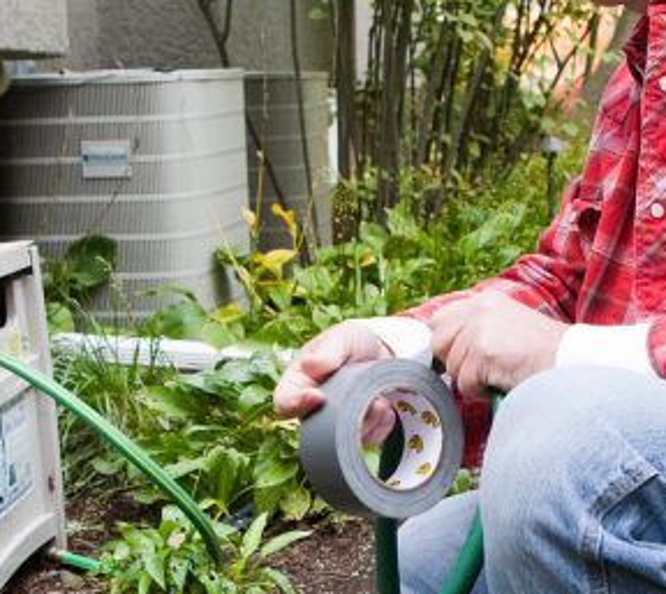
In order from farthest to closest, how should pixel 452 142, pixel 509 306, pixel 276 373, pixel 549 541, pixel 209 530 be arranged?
pixel 452 142 → pixel 276 373 → pixel 209 530 → pixel 509 306 → pixel 549 541

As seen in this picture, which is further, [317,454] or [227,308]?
[227,308]

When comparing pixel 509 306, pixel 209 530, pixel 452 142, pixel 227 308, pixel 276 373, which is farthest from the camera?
pixel 452 142

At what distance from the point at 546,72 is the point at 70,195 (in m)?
2.85

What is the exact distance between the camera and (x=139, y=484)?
12.5 ft

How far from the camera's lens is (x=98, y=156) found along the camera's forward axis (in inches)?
203

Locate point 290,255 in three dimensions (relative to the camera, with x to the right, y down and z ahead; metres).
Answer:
(-0.13, -0.12, 5.03)

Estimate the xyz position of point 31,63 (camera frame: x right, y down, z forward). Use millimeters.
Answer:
(-1034, -797, 5768)

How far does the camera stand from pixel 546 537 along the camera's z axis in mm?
1416

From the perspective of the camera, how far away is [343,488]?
173 cm

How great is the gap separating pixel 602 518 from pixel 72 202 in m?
3.96

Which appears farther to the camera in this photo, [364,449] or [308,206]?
[308,206]

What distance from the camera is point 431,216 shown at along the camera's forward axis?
620 cm

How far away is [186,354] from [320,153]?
8.34 ft

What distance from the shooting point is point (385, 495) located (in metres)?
1.74

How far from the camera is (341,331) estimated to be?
6.19 ft

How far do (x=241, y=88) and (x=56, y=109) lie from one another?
818 mm

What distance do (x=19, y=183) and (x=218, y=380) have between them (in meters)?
1.58

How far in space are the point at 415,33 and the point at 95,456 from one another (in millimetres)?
2846

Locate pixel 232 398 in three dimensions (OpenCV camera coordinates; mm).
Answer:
(-236, 238, 3887)

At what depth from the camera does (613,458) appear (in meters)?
1.41

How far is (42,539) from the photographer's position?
3.33 meters

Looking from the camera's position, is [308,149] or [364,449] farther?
[308,149]
